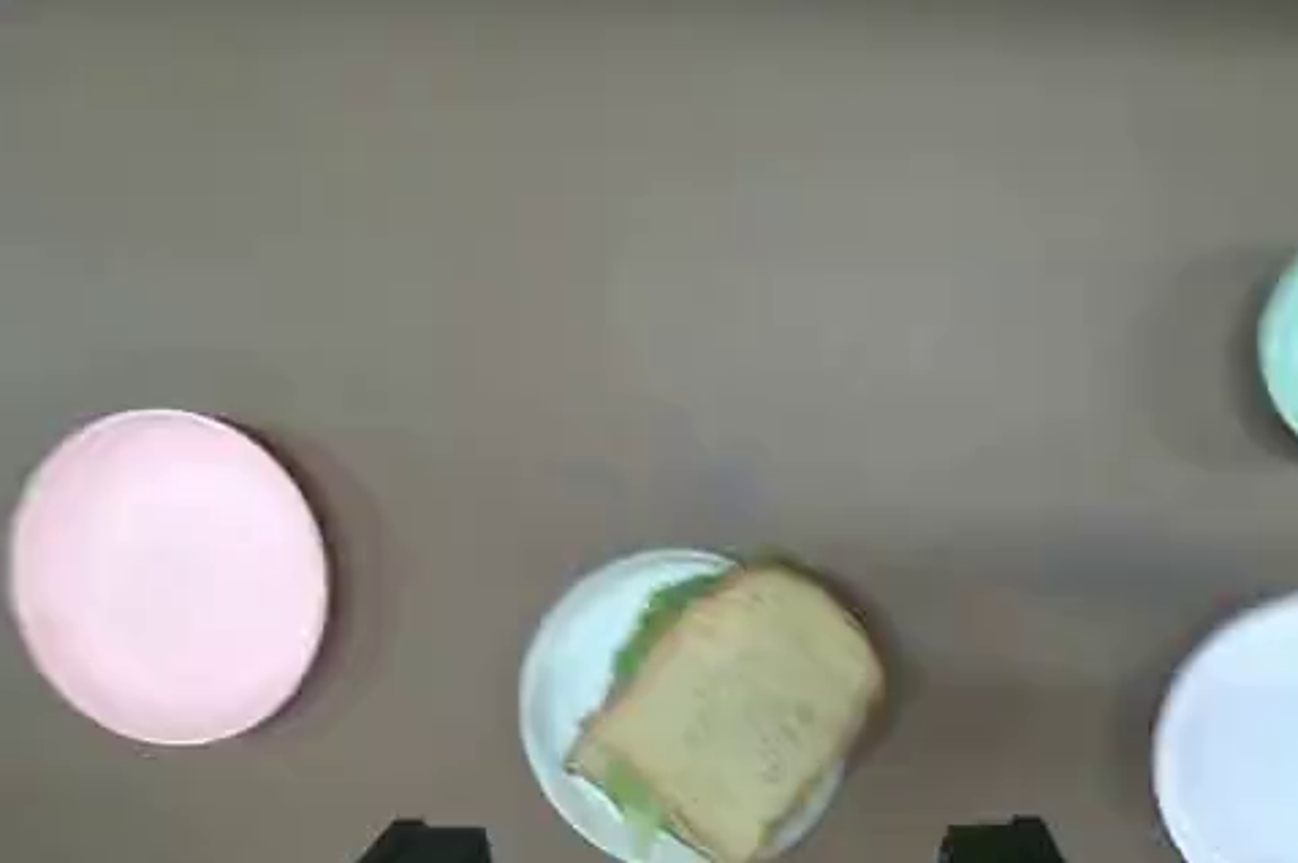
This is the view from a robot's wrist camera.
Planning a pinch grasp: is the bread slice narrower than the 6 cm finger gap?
No.
